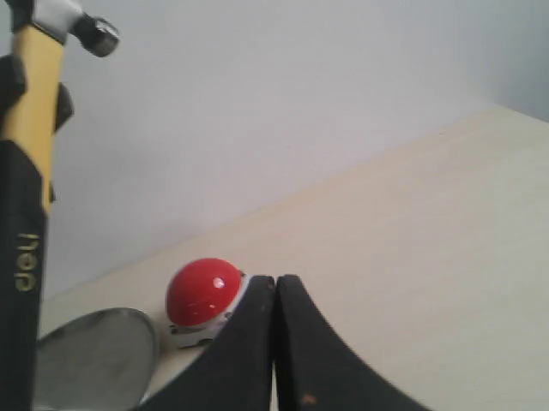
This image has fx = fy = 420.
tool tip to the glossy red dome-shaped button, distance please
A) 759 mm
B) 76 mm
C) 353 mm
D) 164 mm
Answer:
C
